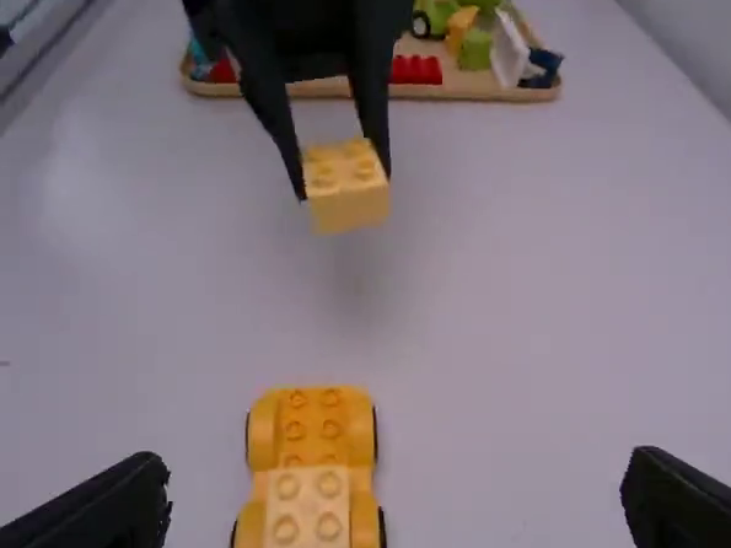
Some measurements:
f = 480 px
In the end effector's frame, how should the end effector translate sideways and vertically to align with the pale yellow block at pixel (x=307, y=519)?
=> 0.03m to the left, then 0.08m down
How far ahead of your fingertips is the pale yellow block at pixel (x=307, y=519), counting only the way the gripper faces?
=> 0.06m
